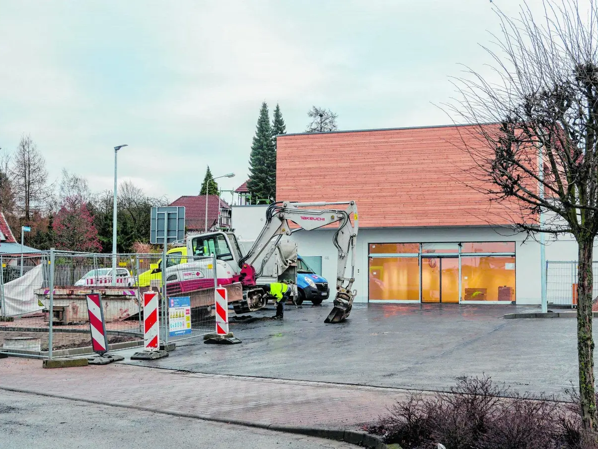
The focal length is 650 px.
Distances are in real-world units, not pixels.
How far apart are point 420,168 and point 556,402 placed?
922 inches

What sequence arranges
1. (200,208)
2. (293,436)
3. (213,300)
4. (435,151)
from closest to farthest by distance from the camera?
(293,436) → (213,300) → (435,151) → (200,208)

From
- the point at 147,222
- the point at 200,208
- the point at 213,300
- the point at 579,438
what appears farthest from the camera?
the point at 200,208

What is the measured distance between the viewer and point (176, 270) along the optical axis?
16359mm

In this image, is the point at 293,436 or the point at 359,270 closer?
the point at 293,436

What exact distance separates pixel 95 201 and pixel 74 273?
5061 centimetres

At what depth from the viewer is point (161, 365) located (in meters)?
12.6

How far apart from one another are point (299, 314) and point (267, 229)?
349 centimetres

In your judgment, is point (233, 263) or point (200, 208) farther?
point (200, 208)

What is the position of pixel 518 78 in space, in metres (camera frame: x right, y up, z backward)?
(1.86, 1.24, -5.41)

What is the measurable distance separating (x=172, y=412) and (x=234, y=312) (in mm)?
13576

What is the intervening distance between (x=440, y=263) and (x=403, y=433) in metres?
24.9

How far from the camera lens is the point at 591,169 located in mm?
4886

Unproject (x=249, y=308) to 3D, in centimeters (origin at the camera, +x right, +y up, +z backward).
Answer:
(-161, -274, -2130)

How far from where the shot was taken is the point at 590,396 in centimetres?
501

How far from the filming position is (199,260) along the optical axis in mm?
17717

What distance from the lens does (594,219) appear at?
4.97 meters

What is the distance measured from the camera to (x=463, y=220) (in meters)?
29.0

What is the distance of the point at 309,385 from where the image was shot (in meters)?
9.99

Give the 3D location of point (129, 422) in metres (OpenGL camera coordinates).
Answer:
(-1.95, -2.28, -7.60)

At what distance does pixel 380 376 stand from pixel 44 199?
45857 mm

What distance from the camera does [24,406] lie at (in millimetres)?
8457
